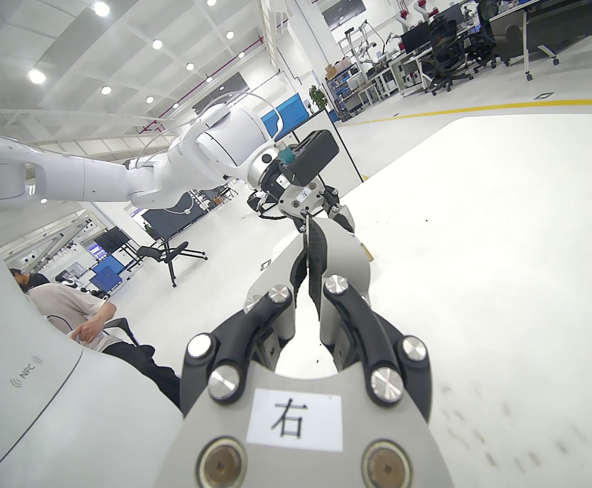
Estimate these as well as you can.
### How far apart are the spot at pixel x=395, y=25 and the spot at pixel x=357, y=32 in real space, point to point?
Just about 97.8 cm.

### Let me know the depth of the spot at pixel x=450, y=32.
Looks like 370.5 cm.

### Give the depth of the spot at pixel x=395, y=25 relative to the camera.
Somewhere near 524.5 cm.

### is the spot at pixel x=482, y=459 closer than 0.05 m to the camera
No

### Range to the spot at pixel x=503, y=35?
That's 273.0 cm.

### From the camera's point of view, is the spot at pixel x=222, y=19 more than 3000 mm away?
Yes

